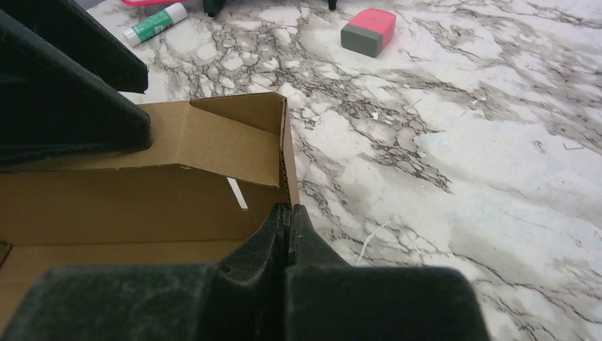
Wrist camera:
<question>From the spot at (x=107, y=101), how far is the spot at (x=309, y=207), in mm?</question>
<answer>161</answer>
<question>Check whether the spot at (x=107, y=101) lies at a greater depth than the spot at (x=219, y=121). True or false?</question>
<answer>false</answer>
<question>Is the spot at (x=28, y=307) nearer than 20 mm to the camera or not? True or false?</question>
<answer>false</answer>
<question>Distance of the spot at (x=442, y=74) relative to the spot at (x=392, y=165), in mm?</question>
<answer>117</answer>
